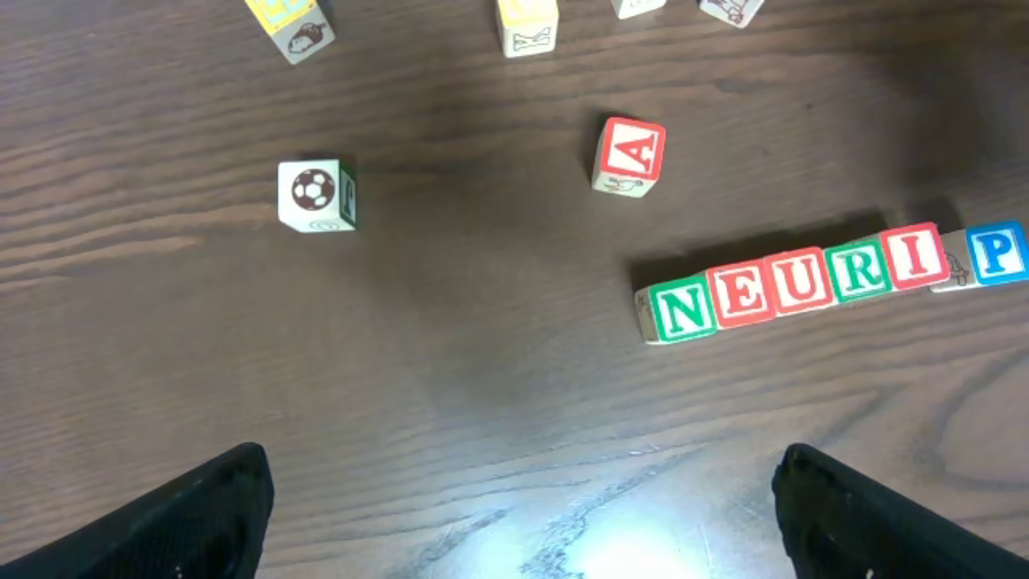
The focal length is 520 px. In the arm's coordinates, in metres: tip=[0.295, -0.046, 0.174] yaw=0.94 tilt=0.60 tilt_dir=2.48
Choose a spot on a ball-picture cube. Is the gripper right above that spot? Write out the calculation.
Ball-picture cube: at (315, 192)
Going straight down, the gripper lands at: (507, 404)
Gap right in the picture ≈ -0.096 m
Gap up in the picture ≈ 0.102 m
Picture right, in the arm's axes = (cos(yaw), sin(yaw)) = (cos(0.94), sin(0.94)) = (0.590, 0.808)
Picture up, in the arm's axes = (-sin(yaw), cos(yaw)) = (-0.808, 0.590)
Move = gap right * picture right + gap up * picture up = -0.096 * (0.590, 0.808) + 0.102 * (-0.808, 0.590) = (-0.139, -0.017) m
Goal = tip + move = (0.295, -0.046) + (-0.139, -0.017) = (0.156, -0.063) m
Distance to move = sqrt((-0.139)^2 + (-0.017)^2) = 0.140 m
Lined up (within 0.02 m)? 0.140 >= 0.02, so no
